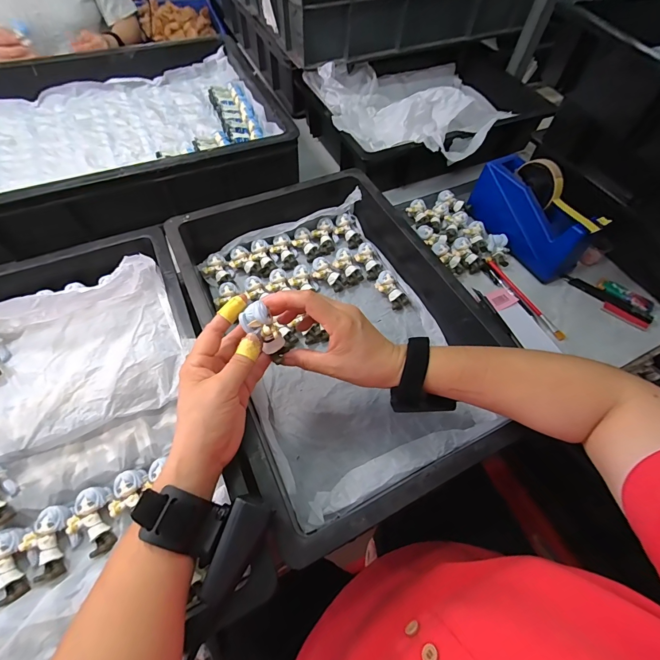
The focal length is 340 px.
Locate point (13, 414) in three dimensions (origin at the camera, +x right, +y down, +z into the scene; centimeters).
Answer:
(-33.3, 8.9, 35.7)

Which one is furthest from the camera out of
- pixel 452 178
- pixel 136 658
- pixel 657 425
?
pixel 452 178

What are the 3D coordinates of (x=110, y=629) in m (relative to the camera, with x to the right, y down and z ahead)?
(-0.132, 0.180, 0.205)

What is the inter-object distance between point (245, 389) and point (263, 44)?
886 millimetres

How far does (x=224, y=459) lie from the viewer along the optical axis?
27.5cm

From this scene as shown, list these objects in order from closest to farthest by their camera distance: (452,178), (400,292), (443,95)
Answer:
1. (400,292)
2. (443,95)
3. (452,178)

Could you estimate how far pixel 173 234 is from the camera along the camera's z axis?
0.46 metres

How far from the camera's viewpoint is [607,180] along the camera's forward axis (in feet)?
1.67

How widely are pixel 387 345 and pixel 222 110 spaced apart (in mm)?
604

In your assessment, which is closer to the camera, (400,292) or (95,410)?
(95,410)

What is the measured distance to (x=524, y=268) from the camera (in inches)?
22.09

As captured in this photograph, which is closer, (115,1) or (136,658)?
(136,658)

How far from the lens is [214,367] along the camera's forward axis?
0.986ft

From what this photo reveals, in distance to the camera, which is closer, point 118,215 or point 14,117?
point 118,215

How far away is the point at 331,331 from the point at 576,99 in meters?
0.53

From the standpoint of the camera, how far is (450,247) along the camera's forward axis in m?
0.58

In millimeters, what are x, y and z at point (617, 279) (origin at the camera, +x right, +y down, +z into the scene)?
(454, -80, 538)

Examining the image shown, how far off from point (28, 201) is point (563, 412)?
2.203 feet

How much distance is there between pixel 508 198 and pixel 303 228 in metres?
0.34

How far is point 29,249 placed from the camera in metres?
0.52

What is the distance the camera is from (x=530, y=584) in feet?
0.76

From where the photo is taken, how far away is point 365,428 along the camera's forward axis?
423mm

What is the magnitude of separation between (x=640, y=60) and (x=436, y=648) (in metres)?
0.62
